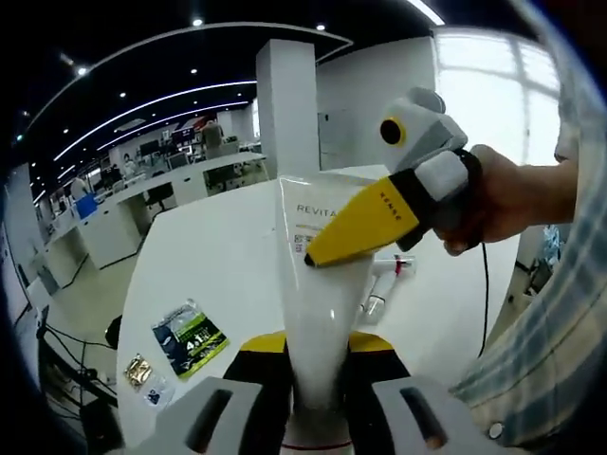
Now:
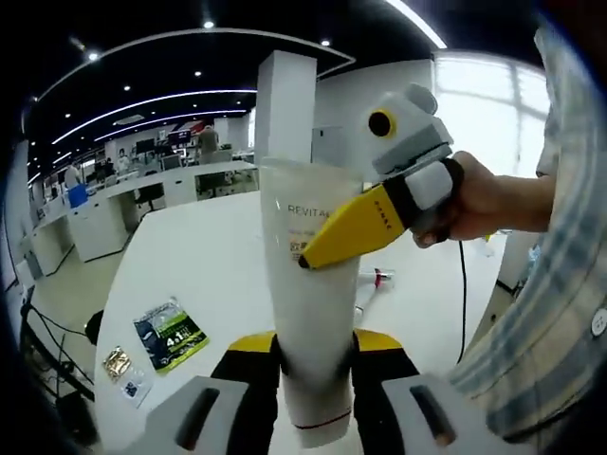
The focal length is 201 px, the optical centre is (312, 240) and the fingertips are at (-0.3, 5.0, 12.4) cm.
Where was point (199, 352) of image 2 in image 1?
[220, 354]
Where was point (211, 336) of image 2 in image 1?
[231, 336]
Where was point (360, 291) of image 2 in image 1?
[381, 280]
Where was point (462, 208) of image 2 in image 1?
[487, 204]
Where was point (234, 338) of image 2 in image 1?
[247, 339]
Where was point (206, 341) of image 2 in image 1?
[226, 343]
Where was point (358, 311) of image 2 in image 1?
[380, 301]
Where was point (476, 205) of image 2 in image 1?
[498, 197]
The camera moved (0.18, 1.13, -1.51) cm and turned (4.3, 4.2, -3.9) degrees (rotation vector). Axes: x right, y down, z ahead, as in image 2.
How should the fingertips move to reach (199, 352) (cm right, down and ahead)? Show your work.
Match in image 1: (220, 354)
Lens distortion: too large to triangulate
Depth ≈ 24.7 cm
Right of the camera ≈ -18.1 cm
Down from the camera ≈ 18.0 cm
From the fingertips = (right, down, depth) - fingertips = (-18.1, 18.0, 24.7) - (-0.3, 5.0, 12.4) = (-17.8, 13.0, 12.3) cm
Between the fingers? no
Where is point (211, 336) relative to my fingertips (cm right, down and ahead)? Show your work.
Match in image 1: (231, 336)
Lens distortion: too large to triangulate
Depth ≈ 28.1 cm
Right of the camera ≈ -17.1 cm
Down from the camera ≈ 16.3 cm
From the fingertips = (right, down, depth) - fingertips = (-17.1, 16.3, 28.1) - (-0.3, 5.0, 12.4) = (-16.8, 11.3, 15.7) cm
Between the fingers? no
